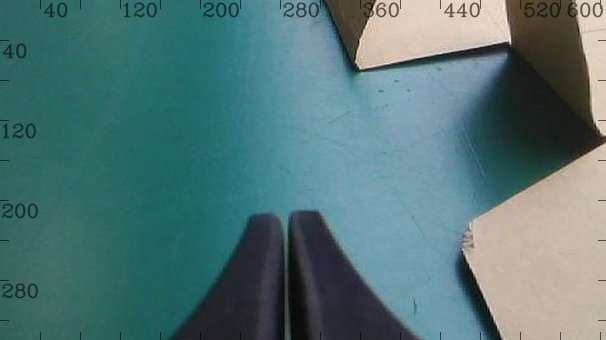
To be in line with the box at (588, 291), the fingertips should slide fourteen centimetres right.
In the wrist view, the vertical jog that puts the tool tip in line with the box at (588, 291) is eleven centimetres down.
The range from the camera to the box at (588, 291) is twenty-eight centimetres.
